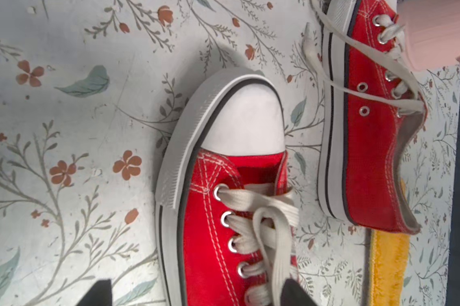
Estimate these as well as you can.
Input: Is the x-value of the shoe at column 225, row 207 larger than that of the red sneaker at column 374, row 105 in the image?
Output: no
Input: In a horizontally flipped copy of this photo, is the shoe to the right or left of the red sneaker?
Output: right
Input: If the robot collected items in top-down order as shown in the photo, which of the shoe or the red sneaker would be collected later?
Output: the shoe
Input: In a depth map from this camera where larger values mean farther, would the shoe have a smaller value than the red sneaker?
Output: yes
